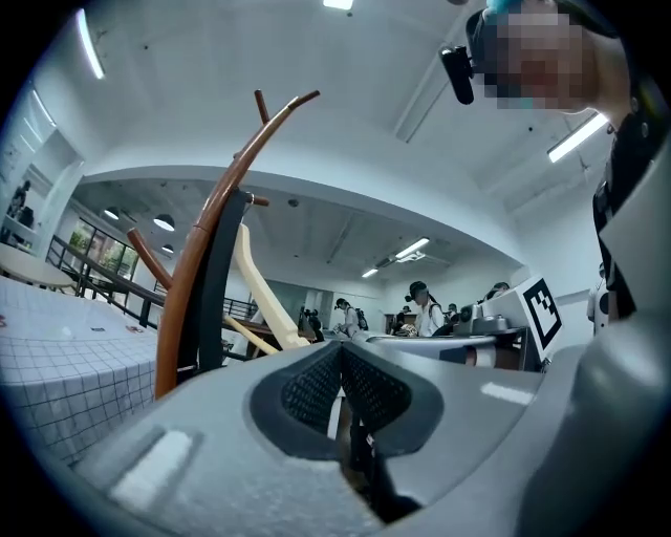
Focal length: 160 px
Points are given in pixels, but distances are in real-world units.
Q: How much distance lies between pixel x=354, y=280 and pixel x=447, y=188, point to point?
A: 4.02 m
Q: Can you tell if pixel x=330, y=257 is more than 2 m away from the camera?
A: yes
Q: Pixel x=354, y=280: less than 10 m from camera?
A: yes
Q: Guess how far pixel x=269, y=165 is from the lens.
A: 1.21 m
